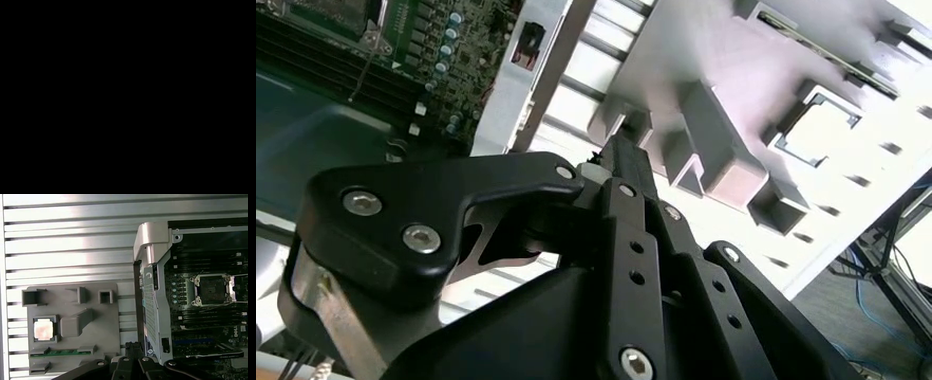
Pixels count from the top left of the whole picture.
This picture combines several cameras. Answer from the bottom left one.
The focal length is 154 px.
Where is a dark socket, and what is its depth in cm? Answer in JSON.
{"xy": [213, 290], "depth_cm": 35.5}
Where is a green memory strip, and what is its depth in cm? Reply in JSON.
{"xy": [62, 353], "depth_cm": 34.5}
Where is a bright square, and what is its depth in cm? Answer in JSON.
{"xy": [43, 329], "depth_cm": 35.0}
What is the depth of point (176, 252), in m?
0.35
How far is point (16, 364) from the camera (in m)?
0.37
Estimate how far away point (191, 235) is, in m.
0.22
